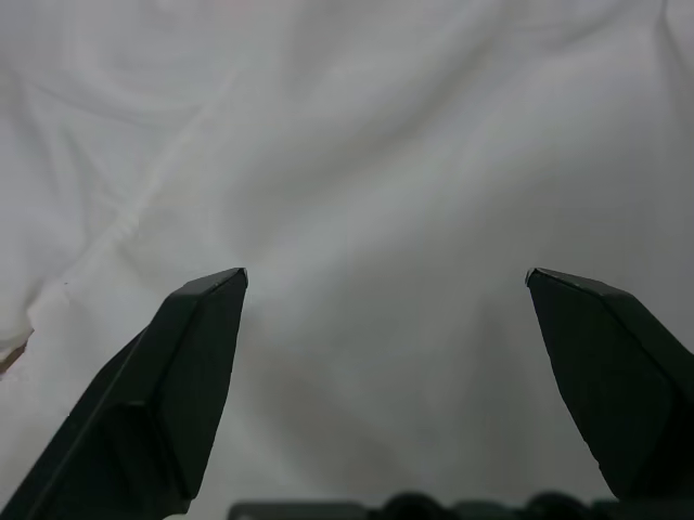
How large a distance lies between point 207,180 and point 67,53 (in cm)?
10.5

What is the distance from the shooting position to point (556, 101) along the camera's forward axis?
15.0 centimetres

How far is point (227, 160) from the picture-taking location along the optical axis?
0.140 meters

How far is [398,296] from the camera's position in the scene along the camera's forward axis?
130 millimetres

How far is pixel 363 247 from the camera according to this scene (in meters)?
0.136

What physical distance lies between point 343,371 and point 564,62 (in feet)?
0.444

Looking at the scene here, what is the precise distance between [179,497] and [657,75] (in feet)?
0.625

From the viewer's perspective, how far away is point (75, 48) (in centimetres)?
18.2

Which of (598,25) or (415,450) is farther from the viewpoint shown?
(598,25)

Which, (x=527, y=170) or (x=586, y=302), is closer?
(x=586, y=302)

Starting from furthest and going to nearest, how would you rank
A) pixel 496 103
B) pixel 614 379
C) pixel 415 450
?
pixel 496 103 > pixel 415 450 > pixel 614 379

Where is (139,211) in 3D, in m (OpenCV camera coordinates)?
(-0.068, -0.015, 0.140)

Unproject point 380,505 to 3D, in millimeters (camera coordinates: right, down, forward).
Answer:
(9, 65, 112)

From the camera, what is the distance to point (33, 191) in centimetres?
15.3

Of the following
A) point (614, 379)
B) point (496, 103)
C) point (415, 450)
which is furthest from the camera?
point (496, 103)

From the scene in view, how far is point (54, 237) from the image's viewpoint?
0.143 meters

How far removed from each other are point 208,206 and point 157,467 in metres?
0.091

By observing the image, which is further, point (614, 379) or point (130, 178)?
point (130, 178)

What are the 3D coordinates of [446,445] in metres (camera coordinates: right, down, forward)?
(0.027, 0.051, 0.115)

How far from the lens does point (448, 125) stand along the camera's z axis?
0.485 feet

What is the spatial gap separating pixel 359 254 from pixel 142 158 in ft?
0.273

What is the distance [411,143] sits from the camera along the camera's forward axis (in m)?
0.146

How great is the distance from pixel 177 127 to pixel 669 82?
174 millimetres
